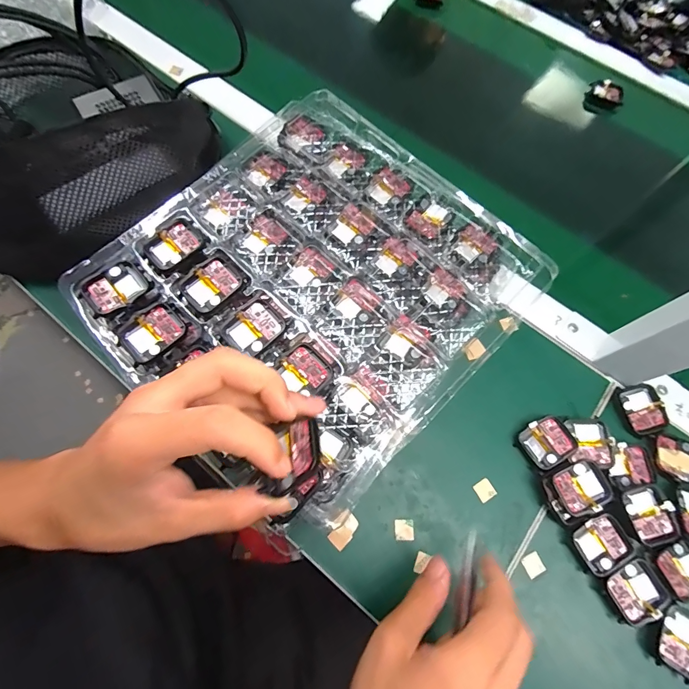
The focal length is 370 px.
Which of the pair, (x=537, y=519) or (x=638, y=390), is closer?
(x=537, y=519)

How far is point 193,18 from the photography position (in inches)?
24.19

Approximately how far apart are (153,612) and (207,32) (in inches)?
33.57

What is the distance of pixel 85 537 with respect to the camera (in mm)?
183

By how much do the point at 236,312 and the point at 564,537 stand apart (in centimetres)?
32.5

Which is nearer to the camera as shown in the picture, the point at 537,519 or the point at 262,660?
the point at 537,519

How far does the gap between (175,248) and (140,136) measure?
0.127 m

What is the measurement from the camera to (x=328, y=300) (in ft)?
0.960

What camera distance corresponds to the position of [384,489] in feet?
1.031

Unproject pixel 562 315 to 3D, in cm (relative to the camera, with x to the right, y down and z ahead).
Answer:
(22.5, -3.0, 38.0)

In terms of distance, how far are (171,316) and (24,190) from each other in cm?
19.1

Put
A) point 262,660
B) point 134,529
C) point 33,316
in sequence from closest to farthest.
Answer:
point 134,529, point 262,660, point 33,316

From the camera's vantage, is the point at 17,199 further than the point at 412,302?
Yes

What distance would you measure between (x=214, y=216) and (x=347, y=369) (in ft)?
0.584

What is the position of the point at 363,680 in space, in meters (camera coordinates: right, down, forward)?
(0.011, 0.200, 0.219)

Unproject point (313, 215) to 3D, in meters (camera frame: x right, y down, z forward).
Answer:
(-0.027, -0.112, 0.318)

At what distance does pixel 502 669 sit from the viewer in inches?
8.12

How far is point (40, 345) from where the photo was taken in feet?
3.516

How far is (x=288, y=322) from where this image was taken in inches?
11.13

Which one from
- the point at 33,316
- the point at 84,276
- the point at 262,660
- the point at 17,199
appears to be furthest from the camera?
the point at 33,316

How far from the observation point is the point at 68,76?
15.30 inches

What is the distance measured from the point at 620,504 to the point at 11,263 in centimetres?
58.0

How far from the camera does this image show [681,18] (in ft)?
1.853
